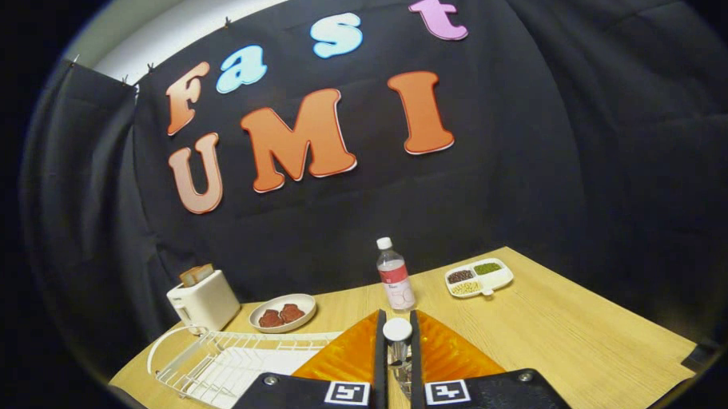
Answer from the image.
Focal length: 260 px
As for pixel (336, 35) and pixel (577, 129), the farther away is pixel (336, 35).
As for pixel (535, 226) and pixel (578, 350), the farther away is pixel (535, 226).
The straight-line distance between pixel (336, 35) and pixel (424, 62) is 35.1 cm.
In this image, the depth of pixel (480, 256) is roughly 70.5 cm.
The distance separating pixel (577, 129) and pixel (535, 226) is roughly 44.7 cm.
